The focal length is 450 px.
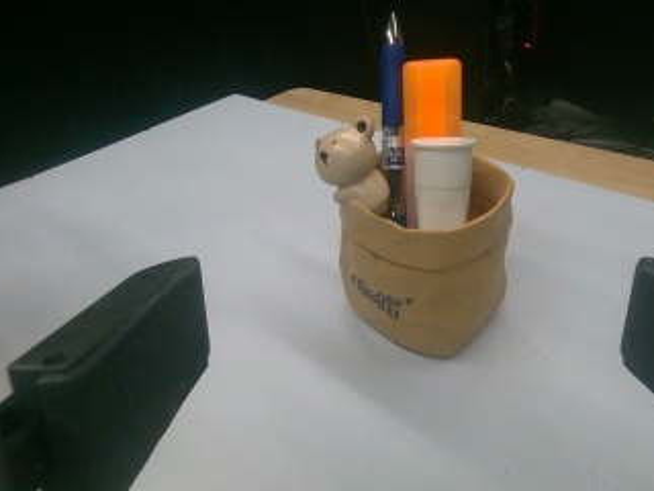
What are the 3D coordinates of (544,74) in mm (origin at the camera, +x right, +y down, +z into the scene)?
(909, -712, 1769)

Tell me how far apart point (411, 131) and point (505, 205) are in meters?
0.06

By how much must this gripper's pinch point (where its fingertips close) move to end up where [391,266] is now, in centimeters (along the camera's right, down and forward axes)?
(0.9, 0.3, 7.5)

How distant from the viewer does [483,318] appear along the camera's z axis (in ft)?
0.67

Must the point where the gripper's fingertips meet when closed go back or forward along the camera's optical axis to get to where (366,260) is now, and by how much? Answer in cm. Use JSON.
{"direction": "forward", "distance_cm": 8.6}

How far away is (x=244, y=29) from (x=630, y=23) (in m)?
1.24

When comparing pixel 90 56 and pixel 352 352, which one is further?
pixel 90 56

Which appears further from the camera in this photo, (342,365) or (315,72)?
(315,72)

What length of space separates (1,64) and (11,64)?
14 millimetres

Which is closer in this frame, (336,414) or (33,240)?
(336,414)

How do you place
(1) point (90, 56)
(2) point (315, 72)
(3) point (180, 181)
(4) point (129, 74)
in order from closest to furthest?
1. (3) point (180, 181)
2. (1) point (90, 56)
3. (4) point (129, 74)
4. (2) point (315, 72)

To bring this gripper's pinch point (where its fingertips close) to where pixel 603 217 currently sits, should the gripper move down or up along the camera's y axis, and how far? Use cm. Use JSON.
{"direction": "up", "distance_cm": 2.5}

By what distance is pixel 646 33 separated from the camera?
133.2 cm

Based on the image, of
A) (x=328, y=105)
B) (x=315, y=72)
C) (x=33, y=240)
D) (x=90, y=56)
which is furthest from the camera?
(x=315, y=72)

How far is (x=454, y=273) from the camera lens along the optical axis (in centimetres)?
17.8

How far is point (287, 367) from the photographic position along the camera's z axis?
0.22 m

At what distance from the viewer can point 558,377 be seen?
192mm

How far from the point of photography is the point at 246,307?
263 millimetres

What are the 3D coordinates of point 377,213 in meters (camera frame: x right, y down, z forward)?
(0.022, -0.014, 0.193)

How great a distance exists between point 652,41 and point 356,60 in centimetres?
95.5

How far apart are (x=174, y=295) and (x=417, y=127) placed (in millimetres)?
149

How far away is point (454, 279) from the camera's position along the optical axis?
0.18 m

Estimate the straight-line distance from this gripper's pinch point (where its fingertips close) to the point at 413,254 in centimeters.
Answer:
6.5

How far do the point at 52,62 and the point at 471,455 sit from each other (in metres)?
0.92

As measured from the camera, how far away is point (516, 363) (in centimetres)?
20.1

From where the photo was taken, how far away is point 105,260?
12.76 inches

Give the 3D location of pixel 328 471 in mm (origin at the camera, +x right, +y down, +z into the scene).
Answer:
(1, 91, 178)
